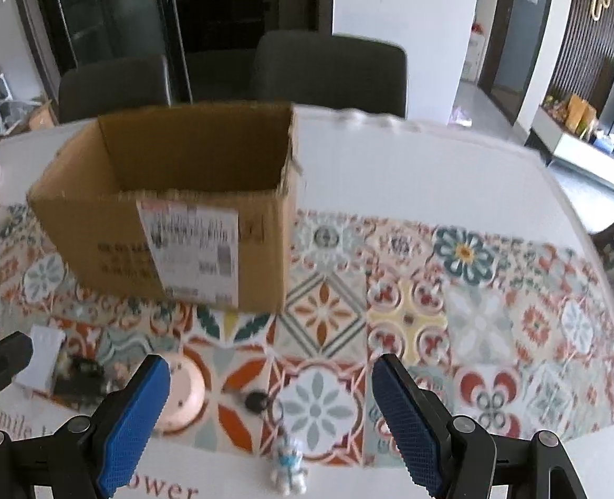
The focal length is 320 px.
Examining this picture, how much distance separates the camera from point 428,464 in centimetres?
6.8

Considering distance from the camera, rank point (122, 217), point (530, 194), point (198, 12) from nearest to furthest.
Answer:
1. point (122, 217)
2. point (530, 194)
3. point (198, 12)

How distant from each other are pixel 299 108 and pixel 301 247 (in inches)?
13.93

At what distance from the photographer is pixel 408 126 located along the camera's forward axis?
58.7 centimetres

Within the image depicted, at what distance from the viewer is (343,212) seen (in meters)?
0.42

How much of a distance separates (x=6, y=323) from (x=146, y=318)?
0.739 ft

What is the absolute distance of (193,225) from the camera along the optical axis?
21.9 centimetres

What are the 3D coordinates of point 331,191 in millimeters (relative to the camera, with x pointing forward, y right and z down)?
(446, 35, -80)

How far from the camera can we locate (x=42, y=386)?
227mm

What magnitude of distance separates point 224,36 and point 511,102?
3.04 metres

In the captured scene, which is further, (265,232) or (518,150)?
(518,150)

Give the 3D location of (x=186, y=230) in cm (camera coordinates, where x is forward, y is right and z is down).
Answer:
(22.4, -8.7, -1.4)

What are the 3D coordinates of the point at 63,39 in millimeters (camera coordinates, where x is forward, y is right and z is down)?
(1114, -1271, -1209)

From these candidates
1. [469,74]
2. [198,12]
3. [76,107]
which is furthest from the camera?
[469,74]

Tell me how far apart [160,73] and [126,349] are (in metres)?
0.61

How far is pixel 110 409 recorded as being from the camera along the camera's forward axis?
73 mm

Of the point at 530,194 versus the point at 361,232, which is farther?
the point at 530,194

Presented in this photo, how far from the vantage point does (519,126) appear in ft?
7.48

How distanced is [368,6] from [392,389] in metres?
1.43

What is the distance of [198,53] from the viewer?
296.1cm

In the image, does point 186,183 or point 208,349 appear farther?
point 186,183

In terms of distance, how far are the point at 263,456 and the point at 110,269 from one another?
22.7 cm

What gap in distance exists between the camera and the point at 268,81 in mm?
723
